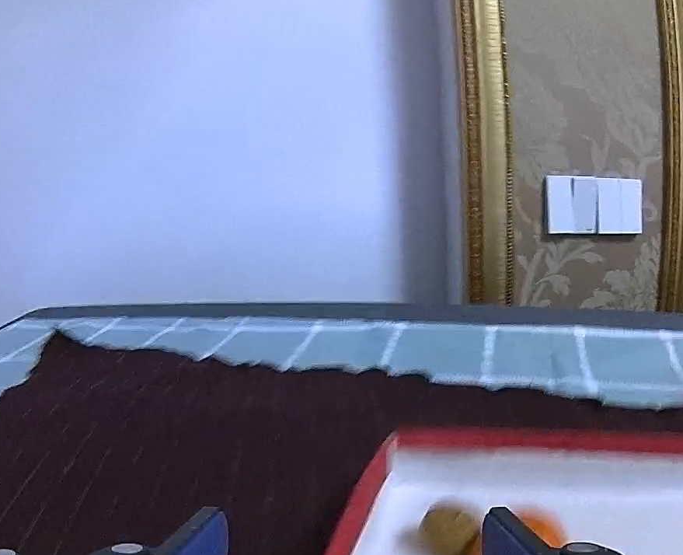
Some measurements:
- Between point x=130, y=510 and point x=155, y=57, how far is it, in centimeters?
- 78.0 cm
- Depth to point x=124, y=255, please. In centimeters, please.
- 94.6 cm
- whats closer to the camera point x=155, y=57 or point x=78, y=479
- point x=78, y=479
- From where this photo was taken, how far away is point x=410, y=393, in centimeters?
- 44.1 cm
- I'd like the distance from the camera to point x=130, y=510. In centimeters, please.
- 31.4 cm
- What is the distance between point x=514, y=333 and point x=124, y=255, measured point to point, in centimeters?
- 66.9 cm
